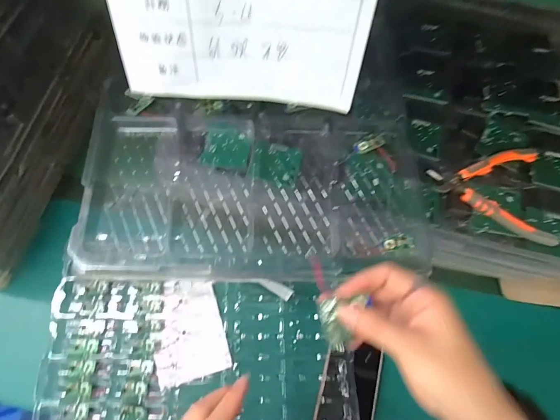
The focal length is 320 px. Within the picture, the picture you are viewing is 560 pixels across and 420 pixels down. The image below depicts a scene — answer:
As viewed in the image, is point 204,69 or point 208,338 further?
point 208,338

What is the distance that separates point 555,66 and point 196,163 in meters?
0.557

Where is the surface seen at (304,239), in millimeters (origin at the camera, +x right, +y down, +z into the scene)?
(27, 34, 378)

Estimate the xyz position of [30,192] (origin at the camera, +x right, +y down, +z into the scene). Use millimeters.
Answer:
(-389, -28, 475)

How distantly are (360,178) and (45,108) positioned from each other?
472mm

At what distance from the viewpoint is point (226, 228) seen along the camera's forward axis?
374 mm

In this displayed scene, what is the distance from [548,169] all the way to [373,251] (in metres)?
0.271

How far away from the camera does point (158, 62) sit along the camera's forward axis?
14.2 centimetres

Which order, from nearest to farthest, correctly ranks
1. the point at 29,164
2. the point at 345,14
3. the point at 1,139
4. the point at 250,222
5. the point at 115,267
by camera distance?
the point at 345,14
the point at 115,267
the point at 250,222
the point at 1,139
the point at 29,164

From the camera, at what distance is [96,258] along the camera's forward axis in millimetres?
336

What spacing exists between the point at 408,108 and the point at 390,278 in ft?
1.024

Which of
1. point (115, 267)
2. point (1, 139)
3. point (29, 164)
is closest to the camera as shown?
point (115, 267)

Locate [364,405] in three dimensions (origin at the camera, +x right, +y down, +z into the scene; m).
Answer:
(0.117, 0.275, 0.469)

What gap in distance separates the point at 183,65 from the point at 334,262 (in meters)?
0.281

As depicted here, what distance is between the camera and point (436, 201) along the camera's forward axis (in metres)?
0.424

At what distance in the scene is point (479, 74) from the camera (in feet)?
1.668

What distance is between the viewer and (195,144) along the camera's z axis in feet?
1.337

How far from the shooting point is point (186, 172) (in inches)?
15.43

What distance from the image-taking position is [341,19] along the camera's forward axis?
0.419 feet

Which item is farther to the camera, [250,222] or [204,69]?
[250,222]

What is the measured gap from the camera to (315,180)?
15.98 inches

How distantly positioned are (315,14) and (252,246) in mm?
272

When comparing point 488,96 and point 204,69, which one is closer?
point 204,69
